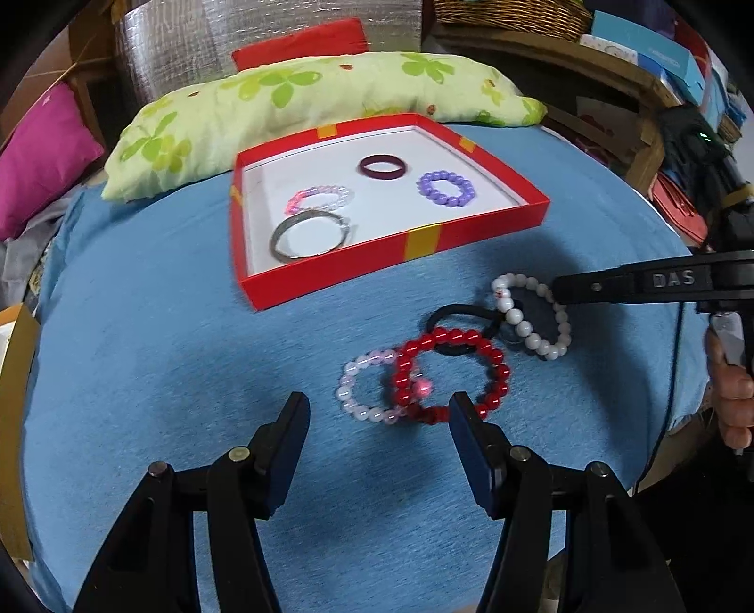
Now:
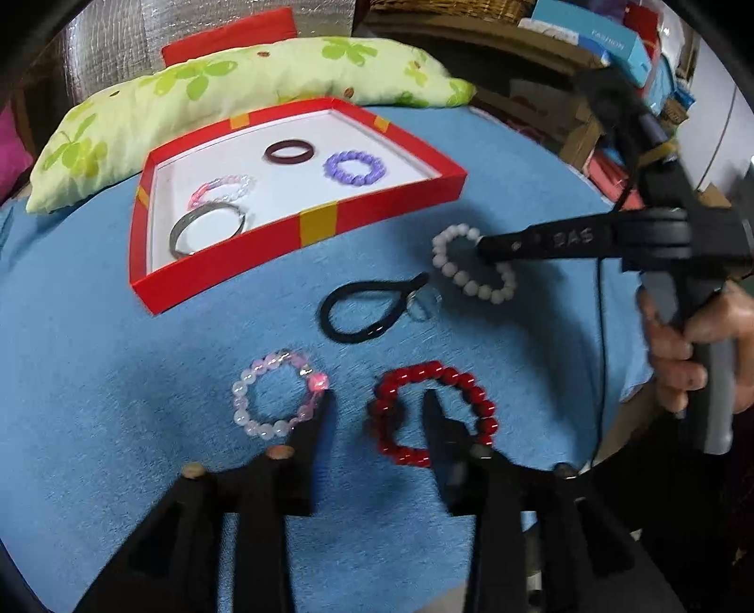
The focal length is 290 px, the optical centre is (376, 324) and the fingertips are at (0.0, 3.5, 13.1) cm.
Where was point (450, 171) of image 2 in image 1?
[536, 199]
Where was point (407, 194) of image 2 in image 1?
[500, 219]
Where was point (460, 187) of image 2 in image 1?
[543, 214]
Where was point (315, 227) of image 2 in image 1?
[418, 244]
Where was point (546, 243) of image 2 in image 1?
[642, 282]
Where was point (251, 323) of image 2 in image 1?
[359, 328]
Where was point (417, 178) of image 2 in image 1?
[507, 204]
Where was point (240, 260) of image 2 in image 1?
[347, 269]
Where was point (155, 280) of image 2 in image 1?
[265, 279]
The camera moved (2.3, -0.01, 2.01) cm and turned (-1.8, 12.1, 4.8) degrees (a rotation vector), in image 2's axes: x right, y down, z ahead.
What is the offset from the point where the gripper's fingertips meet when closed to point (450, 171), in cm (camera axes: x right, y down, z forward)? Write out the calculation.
Same point in image 1: (536, 199)
Lens distortion: too large to triangulate
Depth ≈ 23.3 cm
Right of the camera ≈ 6.7 cm
Down from the camera ≈ -13.9 cm
From the fingertips = (right, down, depth) − fingertips = (6.7, -13.9, 23.3) − (0.0, 3.5, 13.1) = (6.7, -17.4, 10.2) cm
Between the fingers? no
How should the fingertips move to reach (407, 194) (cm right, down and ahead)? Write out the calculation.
Same point in image 1: (500, 219)
Lens distortion: too large to triangulate
Depth ≈ 20.0 cm
Right of the camera ≈ 2.3 cm
Down from the camera ≈ -9.7 cm
From the fingertips = (right, down, depth) − fingertips = (2.3, -9.7, 20.0) − (0.0, 3.5, 13.1) = (2.3, -13.2, 6.9) cm
Between the fingers? no
